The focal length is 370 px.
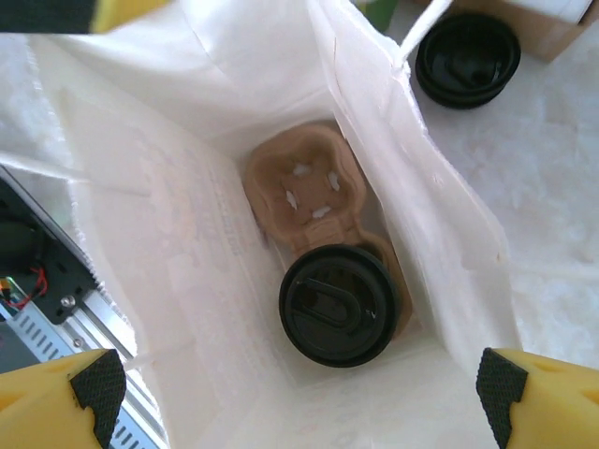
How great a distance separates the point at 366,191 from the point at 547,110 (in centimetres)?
20.3

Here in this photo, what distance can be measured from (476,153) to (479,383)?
32.8 cm

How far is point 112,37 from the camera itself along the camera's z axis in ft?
0.525

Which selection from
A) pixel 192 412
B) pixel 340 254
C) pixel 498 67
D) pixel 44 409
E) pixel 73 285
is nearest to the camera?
pixel 44 409

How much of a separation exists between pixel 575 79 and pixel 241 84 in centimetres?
33.9

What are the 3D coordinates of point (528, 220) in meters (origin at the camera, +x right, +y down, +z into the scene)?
(0.225, -0.008, 0.360)

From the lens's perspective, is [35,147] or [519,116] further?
[35,147]

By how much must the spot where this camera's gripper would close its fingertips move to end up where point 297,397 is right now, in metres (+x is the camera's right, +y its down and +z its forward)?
(-0.002, 0.082, 0.162)

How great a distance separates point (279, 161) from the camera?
0.366m

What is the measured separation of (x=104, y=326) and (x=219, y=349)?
28.5 centimetres

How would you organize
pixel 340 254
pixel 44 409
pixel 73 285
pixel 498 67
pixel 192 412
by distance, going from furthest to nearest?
1. pixel 73 285
2. pixel 498 67
3. pixel 340 254
4. pixel 192 412
5. pixel 44 409

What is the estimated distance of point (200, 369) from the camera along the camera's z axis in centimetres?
17.9

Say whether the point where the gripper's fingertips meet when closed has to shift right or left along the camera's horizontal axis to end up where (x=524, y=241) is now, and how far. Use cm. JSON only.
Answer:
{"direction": "right", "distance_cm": 22.1}

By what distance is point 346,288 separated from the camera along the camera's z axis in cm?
26.0

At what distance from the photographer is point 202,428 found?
0.535 ft

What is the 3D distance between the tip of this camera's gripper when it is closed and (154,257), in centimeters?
11.0

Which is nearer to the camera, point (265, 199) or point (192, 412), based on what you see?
point (192, 412)

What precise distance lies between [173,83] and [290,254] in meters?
0.214

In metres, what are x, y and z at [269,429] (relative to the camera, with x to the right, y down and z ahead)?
(-0.017, 0.112, 0.204)

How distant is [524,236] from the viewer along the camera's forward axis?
36.0 cm

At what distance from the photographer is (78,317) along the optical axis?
0.425 metres

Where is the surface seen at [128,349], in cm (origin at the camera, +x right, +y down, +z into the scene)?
(-19.4, 13.8, 41.6)

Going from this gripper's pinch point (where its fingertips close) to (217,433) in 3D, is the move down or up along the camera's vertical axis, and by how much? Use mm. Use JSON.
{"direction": "down", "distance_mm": 61}

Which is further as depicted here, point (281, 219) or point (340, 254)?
point (281, 219)

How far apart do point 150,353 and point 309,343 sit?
13.6 cm

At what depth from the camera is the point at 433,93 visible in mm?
349

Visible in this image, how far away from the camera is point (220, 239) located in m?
0.262
